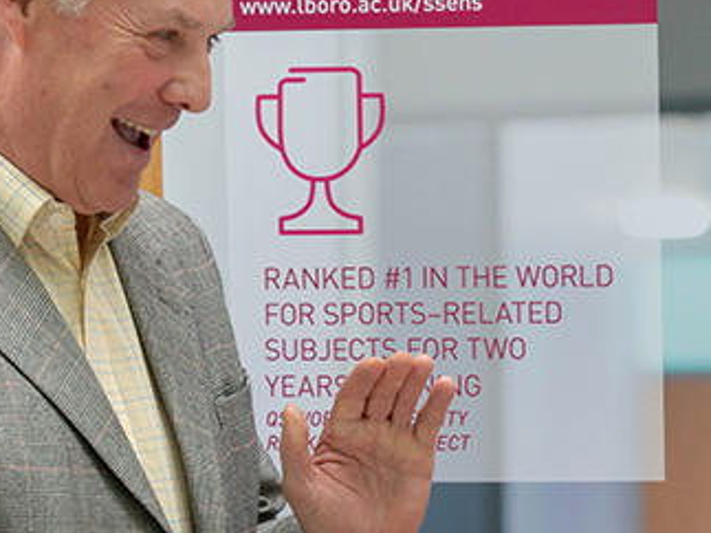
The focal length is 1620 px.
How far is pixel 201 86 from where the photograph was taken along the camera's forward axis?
176 cm

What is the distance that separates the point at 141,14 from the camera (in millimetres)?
1690

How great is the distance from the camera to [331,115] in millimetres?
2650

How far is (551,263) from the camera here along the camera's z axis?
2572 mm

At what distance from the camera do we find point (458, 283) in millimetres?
2605

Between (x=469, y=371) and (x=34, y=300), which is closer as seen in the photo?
(x=34, y=300)

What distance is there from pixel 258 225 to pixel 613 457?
2.25ft

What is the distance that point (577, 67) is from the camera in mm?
2571

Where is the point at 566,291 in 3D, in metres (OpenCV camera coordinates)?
(0.34, 0.04, 2.57)

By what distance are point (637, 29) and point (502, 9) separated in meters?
0.22

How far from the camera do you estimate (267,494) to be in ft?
6.88

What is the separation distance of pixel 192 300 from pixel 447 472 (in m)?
0.83

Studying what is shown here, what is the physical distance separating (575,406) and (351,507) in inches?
27.5

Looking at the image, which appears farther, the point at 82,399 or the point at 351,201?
the point at 351,201

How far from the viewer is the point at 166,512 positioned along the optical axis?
1715 millimetres

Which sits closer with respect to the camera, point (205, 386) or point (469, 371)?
point (205, 386)

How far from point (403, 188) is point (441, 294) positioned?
0.18 meters

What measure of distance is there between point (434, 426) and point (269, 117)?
0.83 meters

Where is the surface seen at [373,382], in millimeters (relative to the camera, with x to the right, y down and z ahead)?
(22, 141, 1985)

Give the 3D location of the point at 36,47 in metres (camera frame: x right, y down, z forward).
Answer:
(-0.32, -0.22, 1.70)

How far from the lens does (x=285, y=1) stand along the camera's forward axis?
266 centimetres
